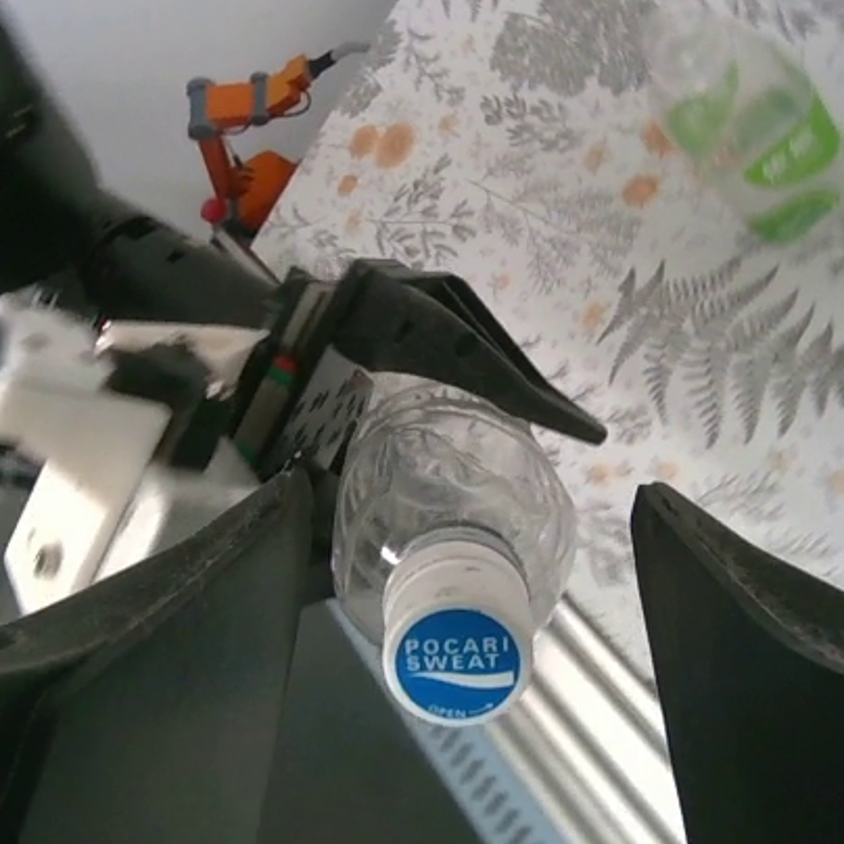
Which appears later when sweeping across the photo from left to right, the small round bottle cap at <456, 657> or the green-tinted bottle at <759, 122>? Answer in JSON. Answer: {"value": "the green-tinted bottle"}
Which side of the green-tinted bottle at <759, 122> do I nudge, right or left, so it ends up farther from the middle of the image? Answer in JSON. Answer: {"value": "left"}
